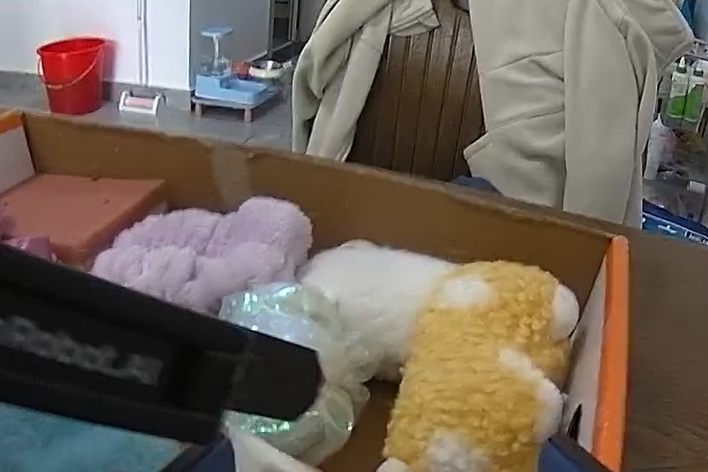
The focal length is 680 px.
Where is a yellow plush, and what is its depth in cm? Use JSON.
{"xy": [479, 401], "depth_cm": 20.2}
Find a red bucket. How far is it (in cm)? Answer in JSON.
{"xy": [72, 66], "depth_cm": 250.6}
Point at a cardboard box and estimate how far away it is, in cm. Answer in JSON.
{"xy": [444, 221], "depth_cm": 28.8}
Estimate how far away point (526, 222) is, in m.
0.276
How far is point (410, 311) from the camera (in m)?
0.247
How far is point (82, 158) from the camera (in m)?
0.328
